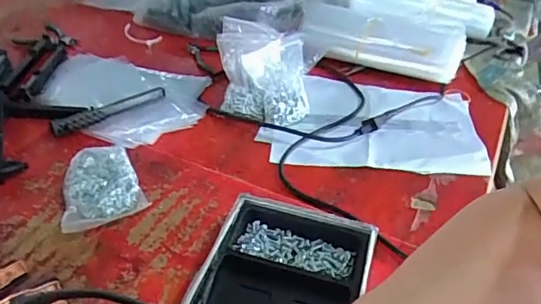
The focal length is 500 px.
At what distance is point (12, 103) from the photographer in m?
0.730

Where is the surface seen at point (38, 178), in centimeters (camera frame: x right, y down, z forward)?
(-28.8, 3.2, 61.9)

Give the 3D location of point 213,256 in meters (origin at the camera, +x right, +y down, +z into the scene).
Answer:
(-0.056, 0.102, 0.486)

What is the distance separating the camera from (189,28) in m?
0.914

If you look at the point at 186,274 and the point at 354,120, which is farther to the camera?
the point at 354,120

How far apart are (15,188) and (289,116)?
375mm

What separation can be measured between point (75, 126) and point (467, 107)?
23.26 inches

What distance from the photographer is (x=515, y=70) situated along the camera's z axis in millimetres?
883

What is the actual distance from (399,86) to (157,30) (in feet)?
1.471

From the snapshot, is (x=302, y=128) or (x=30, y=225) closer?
(x=30, y=225)

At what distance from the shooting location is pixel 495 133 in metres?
0.746

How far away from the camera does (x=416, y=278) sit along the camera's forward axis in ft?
1.095

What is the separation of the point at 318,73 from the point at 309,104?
11.4 centimetres

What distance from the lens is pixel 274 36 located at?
0.770m

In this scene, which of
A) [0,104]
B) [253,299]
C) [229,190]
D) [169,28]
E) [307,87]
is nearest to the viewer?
[253,299]

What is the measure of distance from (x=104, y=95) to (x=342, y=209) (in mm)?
411

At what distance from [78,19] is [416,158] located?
68.2 centimetres

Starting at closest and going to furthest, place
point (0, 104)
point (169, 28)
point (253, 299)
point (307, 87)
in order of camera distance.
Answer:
point (253, 299), point (0, 104), point (307, 87), point (169, 28)

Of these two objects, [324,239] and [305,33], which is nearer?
[324,239]

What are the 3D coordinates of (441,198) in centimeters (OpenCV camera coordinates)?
(22.0, 6.0, 64.1)

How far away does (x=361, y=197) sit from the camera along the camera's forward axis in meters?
0.636

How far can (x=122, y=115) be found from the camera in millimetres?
721

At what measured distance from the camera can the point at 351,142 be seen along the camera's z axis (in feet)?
2.352
